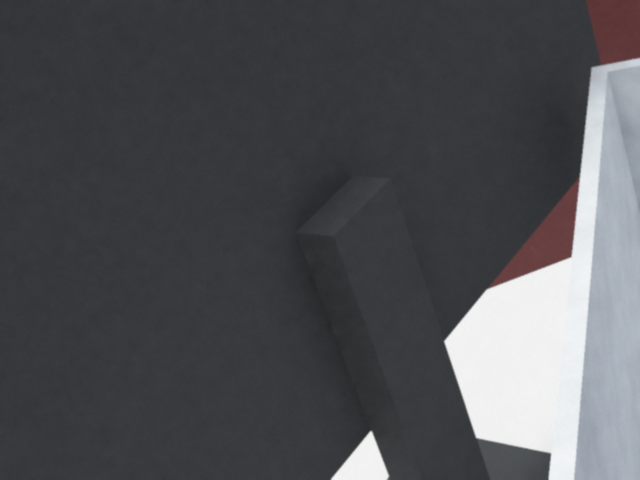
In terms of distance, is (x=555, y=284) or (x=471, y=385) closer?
(x=471, y=385)

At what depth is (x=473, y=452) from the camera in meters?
0.799

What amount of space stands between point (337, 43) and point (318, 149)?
5.8cm

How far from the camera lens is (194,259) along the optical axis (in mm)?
640

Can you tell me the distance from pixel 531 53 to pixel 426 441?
26.8 cm

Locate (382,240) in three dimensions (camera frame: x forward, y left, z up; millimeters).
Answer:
(711, -33, 0)

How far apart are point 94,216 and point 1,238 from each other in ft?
0.166

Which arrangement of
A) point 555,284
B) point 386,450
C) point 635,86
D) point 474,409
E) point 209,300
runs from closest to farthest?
point 209,300 < point 386,450 < point 635,86 < point 474,409 < point 555,284

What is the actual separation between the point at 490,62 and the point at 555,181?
115mm

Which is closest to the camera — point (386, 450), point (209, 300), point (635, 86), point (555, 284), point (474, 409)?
point (209, 300)

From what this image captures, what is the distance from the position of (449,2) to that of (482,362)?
33.5 centimetres

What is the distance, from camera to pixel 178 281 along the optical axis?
63.3 centimetres

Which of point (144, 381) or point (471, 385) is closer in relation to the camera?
point (144, 381)

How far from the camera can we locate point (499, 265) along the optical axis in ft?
2.806

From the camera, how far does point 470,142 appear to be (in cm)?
81.8

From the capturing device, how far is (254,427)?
68.4 centimetres

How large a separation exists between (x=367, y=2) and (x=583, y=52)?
245 millimetres

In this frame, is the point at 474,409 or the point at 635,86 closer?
the point at 635,86

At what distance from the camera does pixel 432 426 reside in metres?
0.763

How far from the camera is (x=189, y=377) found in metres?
0.644

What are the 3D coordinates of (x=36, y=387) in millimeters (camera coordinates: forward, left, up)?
(572, 121, -63)

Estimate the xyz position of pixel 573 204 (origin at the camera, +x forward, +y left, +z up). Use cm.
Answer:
(289.2, -54.7, 7.7)

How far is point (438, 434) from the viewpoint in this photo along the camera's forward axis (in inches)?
30.24
